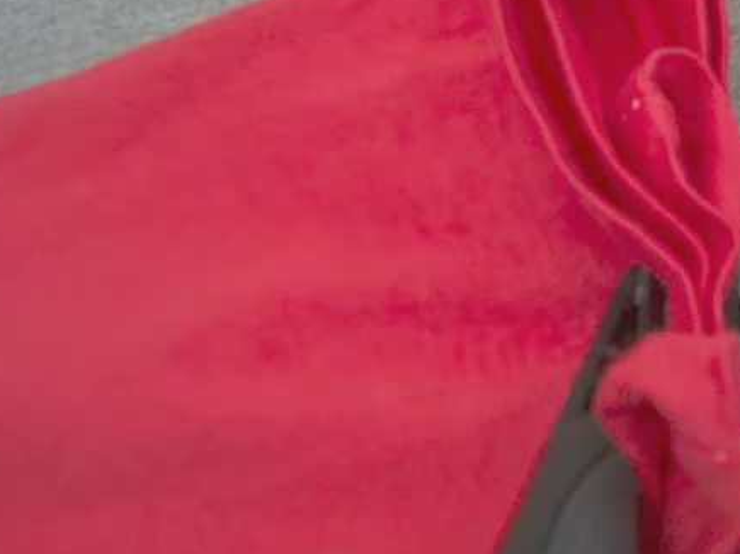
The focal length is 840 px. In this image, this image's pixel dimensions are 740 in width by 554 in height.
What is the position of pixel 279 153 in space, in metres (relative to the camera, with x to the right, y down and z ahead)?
(-0.014, -0.020, 0.148)

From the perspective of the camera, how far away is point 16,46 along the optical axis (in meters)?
0.190

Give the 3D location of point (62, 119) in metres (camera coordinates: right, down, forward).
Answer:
(-0.051, -0.028, 0.168)

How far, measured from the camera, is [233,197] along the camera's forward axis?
0.149m

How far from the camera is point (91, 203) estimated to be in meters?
0.160

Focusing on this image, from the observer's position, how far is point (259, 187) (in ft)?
0.484

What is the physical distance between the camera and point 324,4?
15.4cm

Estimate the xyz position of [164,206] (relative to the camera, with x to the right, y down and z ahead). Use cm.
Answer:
(-3.2, -1.2, 15.4)

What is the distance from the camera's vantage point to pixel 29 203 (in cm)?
16.4

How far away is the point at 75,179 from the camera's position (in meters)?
0.163

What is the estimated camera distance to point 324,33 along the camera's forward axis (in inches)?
5.96

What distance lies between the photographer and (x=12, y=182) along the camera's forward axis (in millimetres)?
167
